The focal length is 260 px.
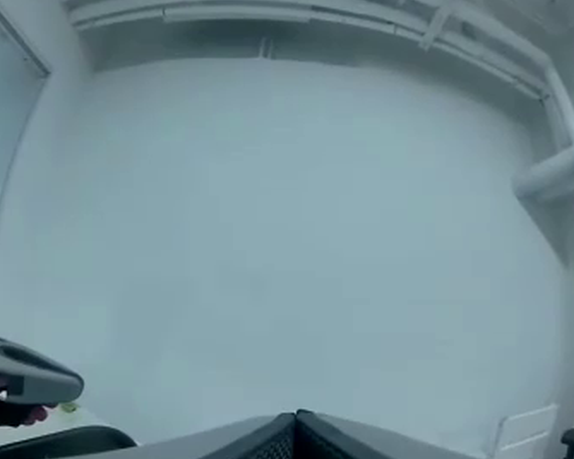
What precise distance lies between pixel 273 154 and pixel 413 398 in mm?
1371

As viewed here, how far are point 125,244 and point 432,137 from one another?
173.5 cm

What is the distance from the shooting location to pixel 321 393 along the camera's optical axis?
0.968 metres

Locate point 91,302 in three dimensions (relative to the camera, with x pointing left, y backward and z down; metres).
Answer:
(0.923, -1.022, 0.300)

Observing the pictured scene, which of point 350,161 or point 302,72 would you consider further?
point 302,72

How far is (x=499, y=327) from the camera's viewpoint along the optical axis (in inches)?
43.39

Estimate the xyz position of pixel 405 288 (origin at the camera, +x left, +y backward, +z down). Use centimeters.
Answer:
(-56.3, -113.2, 26.6)

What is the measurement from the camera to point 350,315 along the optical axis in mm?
1078

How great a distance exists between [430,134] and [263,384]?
1.628 meters

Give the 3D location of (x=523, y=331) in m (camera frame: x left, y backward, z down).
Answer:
(-1.401, -1.104, 0.529)

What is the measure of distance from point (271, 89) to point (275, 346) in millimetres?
1341

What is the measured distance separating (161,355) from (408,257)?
1.234m

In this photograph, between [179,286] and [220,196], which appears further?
[220,196]

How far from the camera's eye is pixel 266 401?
94.5 cm

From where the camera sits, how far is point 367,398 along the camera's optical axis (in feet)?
3.176

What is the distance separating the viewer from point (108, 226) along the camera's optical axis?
113.5 cm

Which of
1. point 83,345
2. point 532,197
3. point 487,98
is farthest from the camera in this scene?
point 487,98

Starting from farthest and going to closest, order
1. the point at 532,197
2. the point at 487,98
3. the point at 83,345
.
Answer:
the point at 487,98 → the point at 532,197 → the point at 83,345

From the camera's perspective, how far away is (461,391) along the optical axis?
38.99 inches

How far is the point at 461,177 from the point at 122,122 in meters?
1.927

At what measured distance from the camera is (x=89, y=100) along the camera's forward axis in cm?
136.2

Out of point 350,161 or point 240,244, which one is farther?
point 350,161

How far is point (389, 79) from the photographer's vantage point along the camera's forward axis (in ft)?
4.994
